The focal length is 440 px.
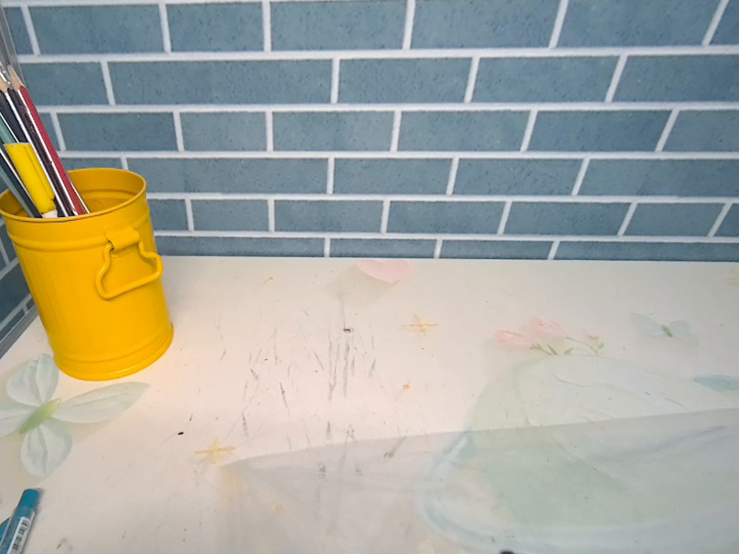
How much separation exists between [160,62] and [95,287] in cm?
24.7

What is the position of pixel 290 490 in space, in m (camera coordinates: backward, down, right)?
(-0.247, 0.118, -0.047)

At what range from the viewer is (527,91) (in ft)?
1.525

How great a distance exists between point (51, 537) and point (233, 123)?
370mm

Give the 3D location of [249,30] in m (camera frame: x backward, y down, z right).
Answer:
(-0.405, -0.216, -0.115)

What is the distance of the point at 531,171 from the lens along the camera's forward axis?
1.650 ft

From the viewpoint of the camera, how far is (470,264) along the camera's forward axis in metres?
0.499

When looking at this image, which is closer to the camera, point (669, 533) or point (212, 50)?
point (669, 533)

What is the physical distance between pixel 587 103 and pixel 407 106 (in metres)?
0.172

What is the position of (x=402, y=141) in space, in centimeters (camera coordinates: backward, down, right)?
(-47.3, -13.0, 2.9)

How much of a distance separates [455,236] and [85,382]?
0.403 m

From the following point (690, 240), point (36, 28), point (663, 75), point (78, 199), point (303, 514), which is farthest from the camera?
point (690, 240)

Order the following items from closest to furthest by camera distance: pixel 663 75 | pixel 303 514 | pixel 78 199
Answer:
pixel 303 514, pixel 78 199, pixel 663 75

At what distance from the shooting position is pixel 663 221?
0.548 m

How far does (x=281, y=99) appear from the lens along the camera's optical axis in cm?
43.8

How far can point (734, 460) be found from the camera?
31.0cm

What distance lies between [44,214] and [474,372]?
0.327m

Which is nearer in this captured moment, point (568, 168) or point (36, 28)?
point (36, 28)

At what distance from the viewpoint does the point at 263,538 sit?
0.725ft

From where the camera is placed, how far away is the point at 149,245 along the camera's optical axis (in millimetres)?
299

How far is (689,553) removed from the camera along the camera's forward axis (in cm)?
25.3

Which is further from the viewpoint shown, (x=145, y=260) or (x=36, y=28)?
(x=36, y=28)

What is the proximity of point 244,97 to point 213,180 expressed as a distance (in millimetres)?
89
